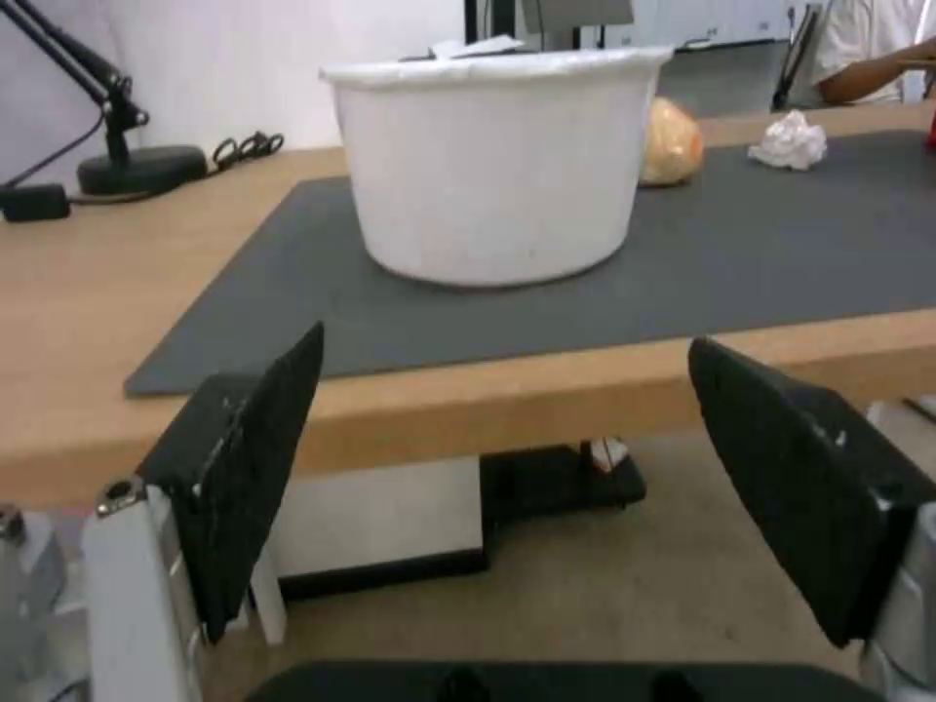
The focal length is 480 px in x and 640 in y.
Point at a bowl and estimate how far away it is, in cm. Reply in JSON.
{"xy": [493, 162], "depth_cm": 23.9}
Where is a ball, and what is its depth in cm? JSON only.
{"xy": [671, 145], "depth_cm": 42.2}
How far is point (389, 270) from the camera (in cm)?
30.3
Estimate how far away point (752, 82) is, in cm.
299.5
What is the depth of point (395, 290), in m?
0.293
